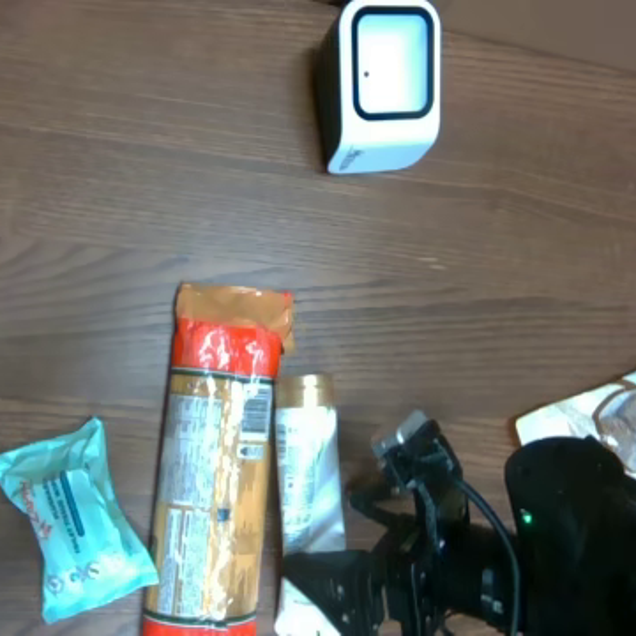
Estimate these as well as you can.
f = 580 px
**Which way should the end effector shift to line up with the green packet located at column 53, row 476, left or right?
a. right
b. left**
b

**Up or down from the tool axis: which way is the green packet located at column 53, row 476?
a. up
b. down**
b

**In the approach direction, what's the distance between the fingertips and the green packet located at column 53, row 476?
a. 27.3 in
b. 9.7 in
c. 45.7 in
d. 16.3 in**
b

